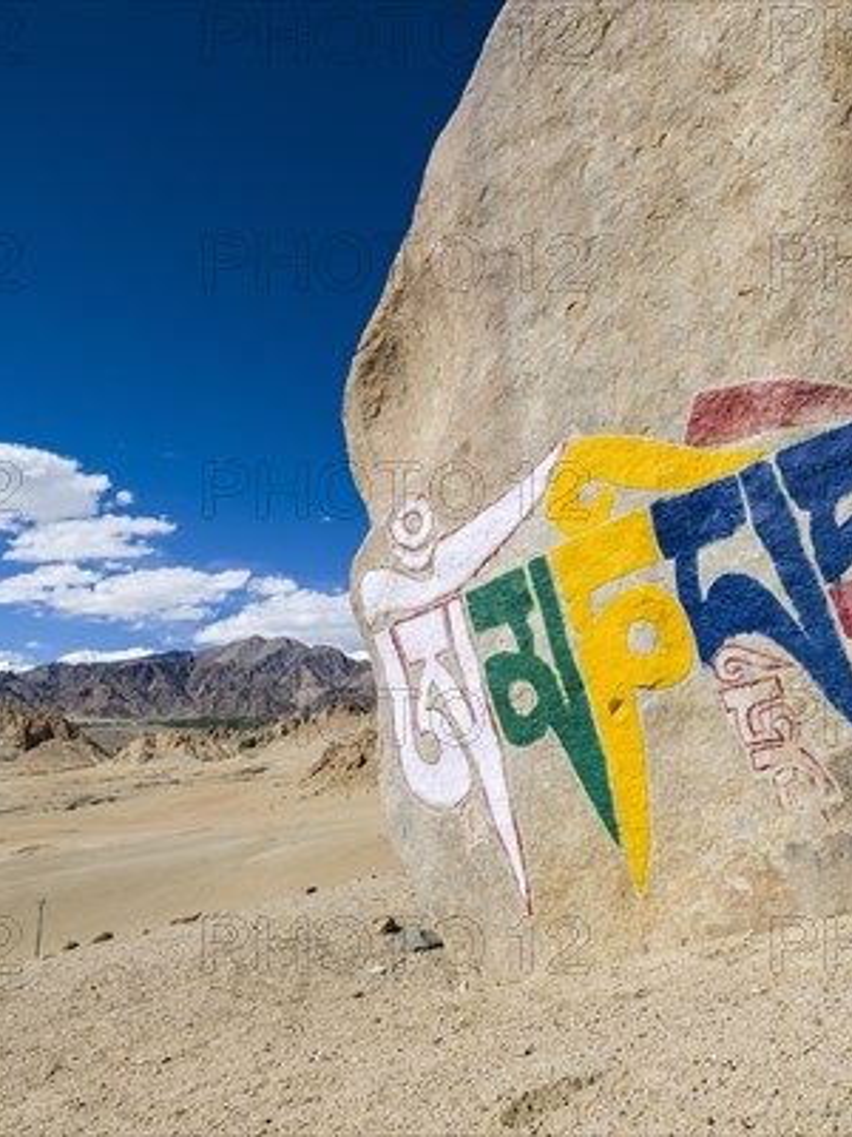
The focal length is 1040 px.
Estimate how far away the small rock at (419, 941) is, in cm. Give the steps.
Edges: (394, 940), (443, 940)
Physical size ≈ 33.3 cm
Size in the image = 443 - 394 = 49 px
Distance from the camera = focal length * physical size / size in the image = 1040 * 33.3 / 49 = 706.8 cm
